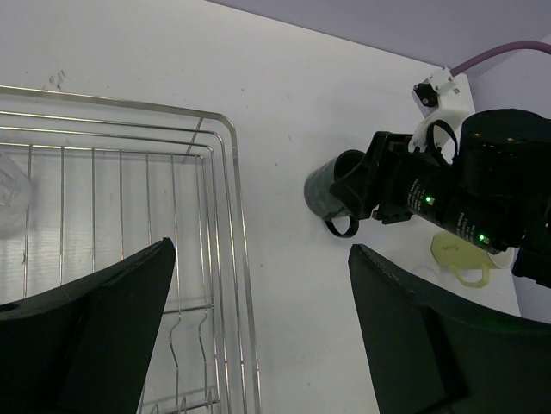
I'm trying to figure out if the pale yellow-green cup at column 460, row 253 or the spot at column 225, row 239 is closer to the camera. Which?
The spot at column 225, row 239
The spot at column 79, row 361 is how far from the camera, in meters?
0.078 meters
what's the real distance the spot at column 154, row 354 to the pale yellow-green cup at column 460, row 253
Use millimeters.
505 millimeters
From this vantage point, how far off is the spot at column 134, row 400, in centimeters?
11.0 centimeters
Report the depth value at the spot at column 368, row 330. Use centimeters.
12.0 centimeters
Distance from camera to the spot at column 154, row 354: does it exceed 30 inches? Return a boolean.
False
